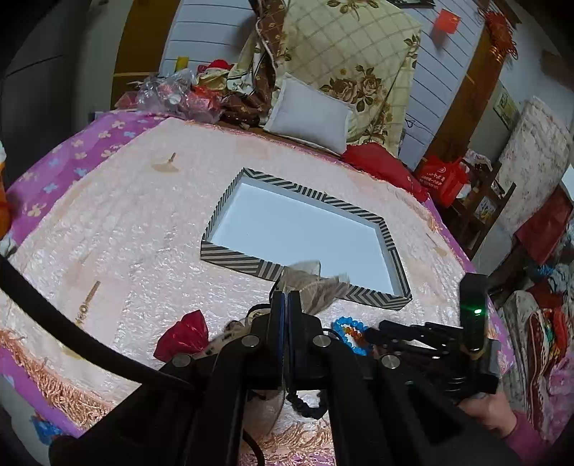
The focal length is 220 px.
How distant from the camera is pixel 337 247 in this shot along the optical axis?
396mm

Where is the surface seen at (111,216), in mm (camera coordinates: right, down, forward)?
(-280, -39, 268)

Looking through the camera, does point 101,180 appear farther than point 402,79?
No

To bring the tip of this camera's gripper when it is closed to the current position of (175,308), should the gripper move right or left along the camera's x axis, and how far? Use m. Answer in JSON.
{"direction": "left", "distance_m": 0.127}

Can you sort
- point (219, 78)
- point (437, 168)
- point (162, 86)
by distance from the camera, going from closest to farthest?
point (162, 86), point (219, 78), point (437, 168)

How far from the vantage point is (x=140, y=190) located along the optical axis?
33.1 centimetres

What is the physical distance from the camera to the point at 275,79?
848 mm

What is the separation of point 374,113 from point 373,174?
0.470 metres

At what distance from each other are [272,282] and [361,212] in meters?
0.281

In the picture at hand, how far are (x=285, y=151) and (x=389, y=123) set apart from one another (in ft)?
2.421

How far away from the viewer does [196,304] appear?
234 millimetres

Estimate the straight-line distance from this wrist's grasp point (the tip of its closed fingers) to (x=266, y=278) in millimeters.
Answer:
164

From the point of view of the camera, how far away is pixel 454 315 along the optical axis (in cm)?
37.6

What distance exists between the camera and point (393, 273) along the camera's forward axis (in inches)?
14.94

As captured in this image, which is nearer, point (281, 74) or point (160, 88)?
point (160, 88)

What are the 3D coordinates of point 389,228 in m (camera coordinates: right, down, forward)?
(0.267, -0.031, 0.535)

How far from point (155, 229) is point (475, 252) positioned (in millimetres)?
1829

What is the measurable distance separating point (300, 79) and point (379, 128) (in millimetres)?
502

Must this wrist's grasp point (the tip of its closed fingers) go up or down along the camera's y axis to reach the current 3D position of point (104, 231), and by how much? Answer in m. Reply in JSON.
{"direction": "up", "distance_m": 0.049}

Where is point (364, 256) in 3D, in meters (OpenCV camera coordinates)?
(0.148, 0.030, 0.405)

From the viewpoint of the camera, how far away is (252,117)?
0.850 meters

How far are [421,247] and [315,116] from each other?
0.770 m

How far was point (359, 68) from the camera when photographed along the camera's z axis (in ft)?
2.709

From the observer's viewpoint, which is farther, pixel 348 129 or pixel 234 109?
pixel 348 129

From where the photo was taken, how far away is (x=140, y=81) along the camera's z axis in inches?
25.36

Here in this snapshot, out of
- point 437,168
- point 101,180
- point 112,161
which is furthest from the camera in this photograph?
point 437,168

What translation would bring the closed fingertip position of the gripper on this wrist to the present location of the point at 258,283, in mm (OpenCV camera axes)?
(-39, 21, 157)
